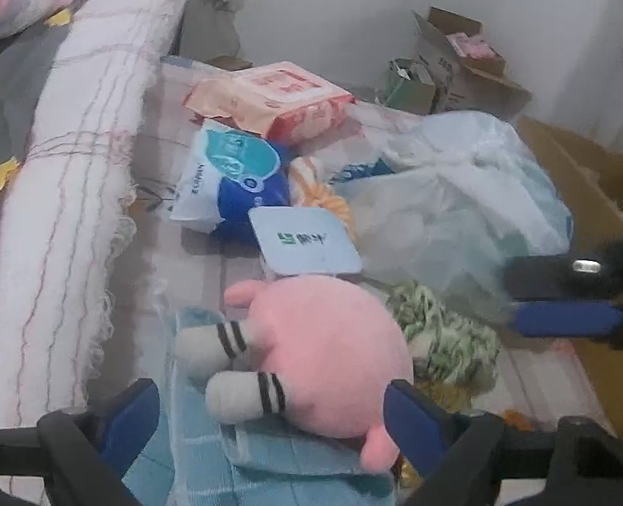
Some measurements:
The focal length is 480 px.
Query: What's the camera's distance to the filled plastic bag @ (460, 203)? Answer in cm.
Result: Around 35 cm.
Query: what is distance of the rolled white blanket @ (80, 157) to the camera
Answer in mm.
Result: It's roughly 298 mm from the lens.
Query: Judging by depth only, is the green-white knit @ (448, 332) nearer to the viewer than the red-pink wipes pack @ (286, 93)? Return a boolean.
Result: True
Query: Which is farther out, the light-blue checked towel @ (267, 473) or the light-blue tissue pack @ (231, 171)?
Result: I'd go with the light-blue tissue pack.
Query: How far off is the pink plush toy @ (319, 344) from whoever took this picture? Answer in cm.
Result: 24 cm from the camera.
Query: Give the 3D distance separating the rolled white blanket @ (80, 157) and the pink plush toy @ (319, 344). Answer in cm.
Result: About 21 cm, straight-line.
